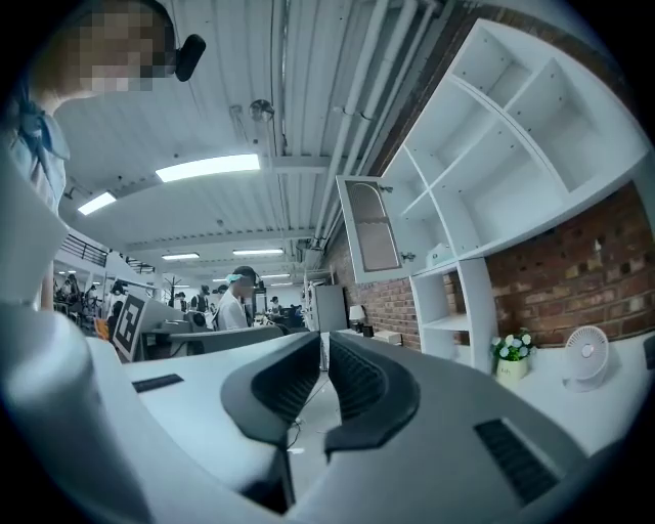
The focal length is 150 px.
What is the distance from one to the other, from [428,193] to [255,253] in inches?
134.63

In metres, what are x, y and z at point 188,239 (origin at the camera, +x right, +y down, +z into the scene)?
(-3.192, -0.414, 2.899)

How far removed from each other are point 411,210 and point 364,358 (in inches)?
32.72

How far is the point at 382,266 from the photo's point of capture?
2.386ft

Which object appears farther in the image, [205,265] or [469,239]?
[205,265]

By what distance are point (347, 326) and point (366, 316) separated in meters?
0.70

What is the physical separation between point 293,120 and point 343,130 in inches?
24.19

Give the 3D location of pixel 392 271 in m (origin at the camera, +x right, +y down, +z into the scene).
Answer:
(0.327, 0.069, 0.724)

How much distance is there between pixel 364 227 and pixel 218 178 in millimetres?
2165

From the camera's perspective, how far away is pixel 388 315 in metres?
1.46

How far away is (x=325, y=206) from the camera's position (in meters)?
2.21

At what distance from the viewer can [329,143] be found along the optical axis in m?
1.59

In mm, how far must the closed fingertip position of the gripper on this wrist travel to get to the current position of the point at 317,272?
3298

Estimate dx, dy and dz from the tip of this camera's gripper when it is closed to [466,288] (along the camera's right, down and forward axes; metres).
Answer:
(0.511, 0.056, 0.332)

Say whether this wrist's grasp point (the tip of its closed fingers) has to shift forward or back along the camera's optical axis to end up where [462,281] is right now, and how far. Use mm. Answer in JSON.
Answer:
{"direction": "forward", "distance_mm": 344}

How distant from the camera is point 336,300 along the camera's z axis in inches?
105.00

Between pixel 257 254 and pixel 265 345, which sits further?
pixel 257 254

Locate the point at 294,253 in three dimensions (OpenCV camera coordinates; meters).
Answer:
(-0.755, -0.107, 3.636)

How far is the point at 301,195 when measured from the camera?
7.953 feet

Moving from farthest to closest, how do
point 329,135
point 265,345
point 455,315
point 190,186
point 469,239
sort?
point 190,186
point 329,135
point 455,315
point 469,239
point 265,345

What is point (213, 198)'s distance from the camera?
2075mm

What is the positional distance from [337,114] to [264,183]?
52.71 inches

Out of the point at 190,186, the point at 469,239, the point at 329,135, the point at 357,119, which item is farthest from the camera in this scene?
the point at 190,186

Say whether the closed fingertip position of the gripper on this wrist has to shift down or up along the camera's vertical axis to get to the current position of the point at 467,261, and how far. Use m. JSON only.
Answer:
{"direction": "up", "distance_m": 0.038}

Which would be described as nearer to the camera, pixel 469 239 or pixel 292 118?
pixel 469 239

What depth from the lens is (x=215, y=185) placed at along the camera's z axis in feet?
6.09

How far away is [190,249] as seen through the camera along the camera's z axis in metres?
3.02
